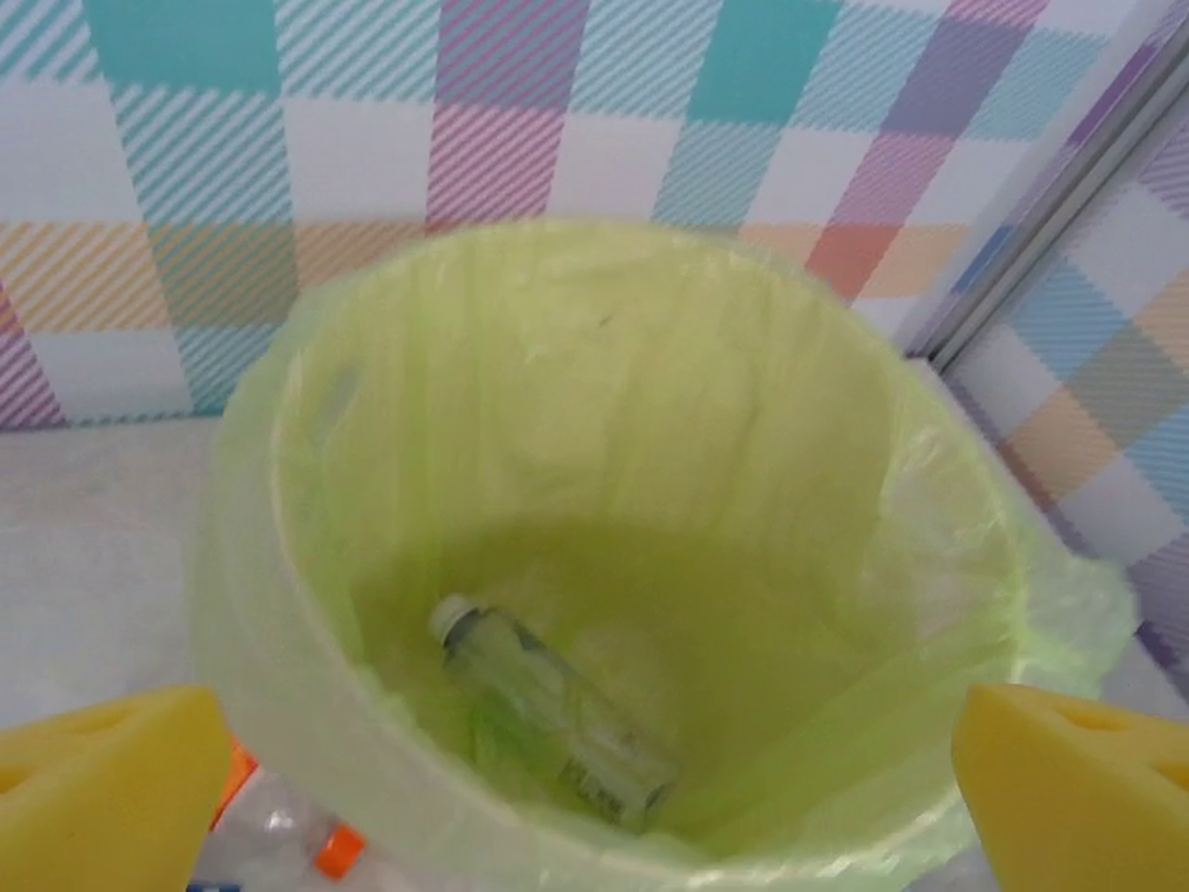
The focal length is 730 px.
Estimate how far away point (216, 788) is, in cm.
9.1
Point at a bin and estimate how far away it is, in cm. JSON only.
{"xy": [614, 372], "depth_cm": 39.1}
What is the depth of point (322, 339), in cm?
24.5
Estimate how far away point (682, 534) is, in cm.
44.9
